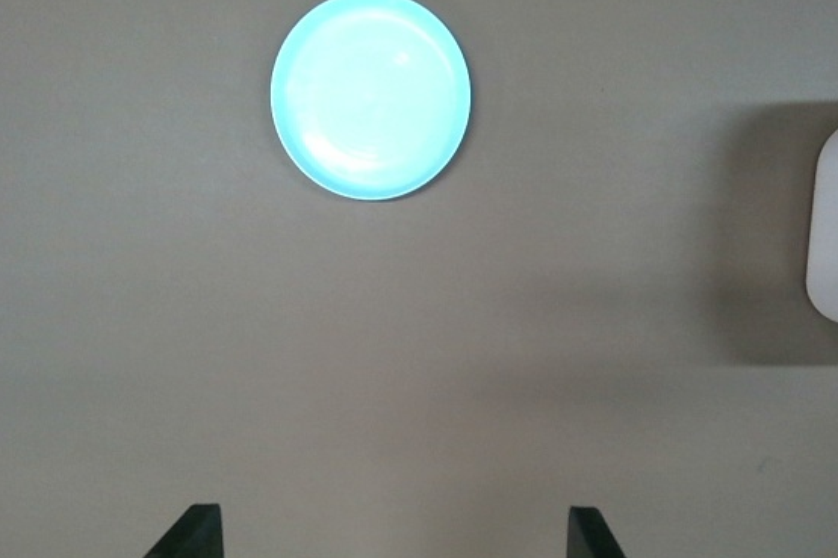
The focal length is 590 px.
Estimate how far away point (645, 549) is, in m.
0.633
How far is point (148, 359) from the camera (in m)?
0.605
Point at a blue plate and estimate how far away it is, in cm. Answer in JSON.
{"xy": [371, 80], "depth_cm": 55.0}
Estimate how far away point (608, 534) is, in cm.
13.1
